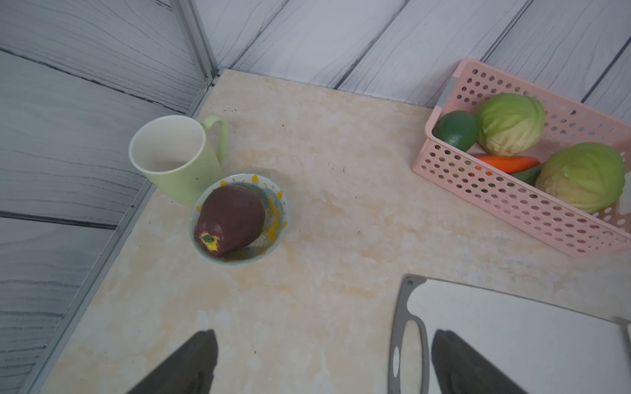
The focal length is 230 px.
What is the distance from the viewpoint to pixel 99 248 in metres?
0.35

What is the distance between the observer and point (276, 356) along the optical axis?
262mm

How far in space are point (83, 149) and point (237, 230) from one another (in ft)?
0.83

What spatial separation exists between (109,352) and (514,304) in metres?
0.49

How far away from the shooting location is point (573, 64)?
1.265 ft

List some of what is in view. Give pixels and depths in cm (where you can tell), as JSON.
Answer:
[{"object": "pale green mug", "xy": [179, 166]}, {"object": "small patterned bowl", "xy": [282, 208], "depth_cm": 29.7}, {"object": "dark red fruit", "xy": [229, 220], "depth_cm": 25.6}]

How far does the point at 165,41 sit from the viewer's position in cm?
41.7

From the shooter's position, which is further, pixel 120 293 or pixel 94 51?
pixel 94 51

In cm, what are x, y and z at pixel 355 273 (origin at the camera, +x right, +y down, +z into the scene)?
(5.3, 9.5, 30.7)

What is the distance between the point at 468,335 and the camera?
11.07 inches

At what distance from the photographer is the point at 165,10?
0.41 m

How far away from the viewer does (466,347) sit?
0.08 meters

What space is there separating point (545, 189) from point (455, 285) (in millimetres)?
191

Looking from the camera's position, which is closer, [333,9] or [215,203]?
[215,203]

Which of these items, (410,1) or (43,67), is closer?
(43,67)

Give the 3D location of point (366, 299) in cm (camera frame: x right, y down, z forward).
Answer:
(6.4, 12.2, 29.4)

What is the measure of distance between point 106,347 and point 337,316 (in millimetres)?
265

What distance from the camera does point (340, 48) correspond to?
43.6 centimetres
